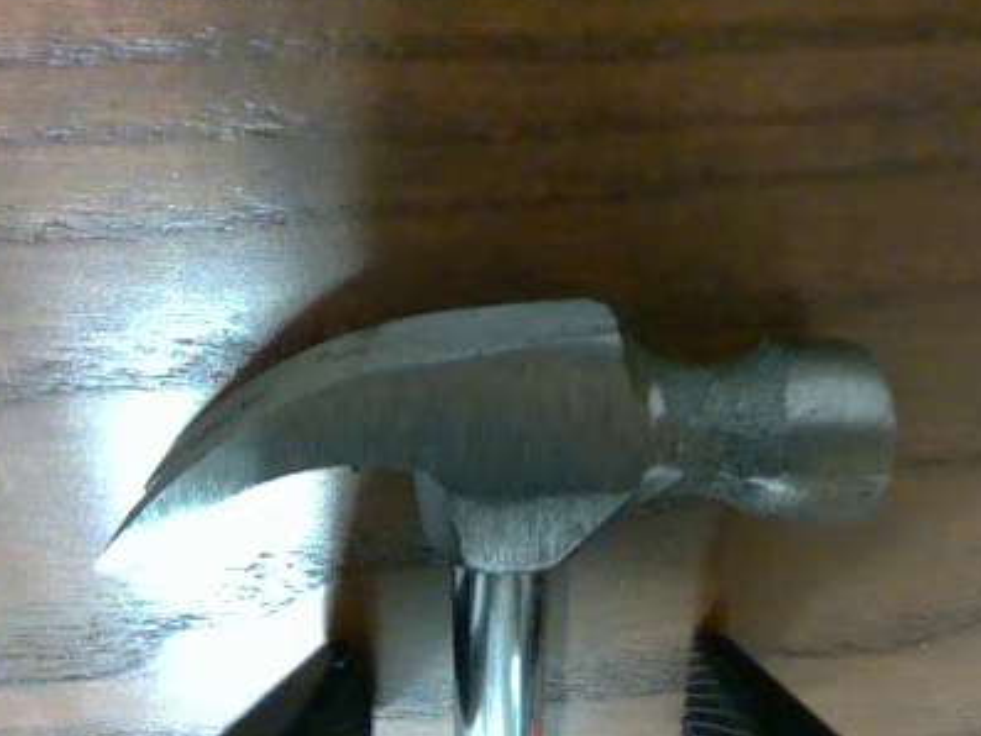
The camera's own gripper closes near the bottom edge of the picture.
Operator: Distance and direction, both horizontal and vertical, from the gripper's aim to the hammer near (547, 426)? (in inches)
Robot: Right 0.1 inches, then up 1.7 inches
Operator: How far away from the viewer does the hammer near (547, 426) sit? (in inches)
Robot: Approximately 2.5 inches
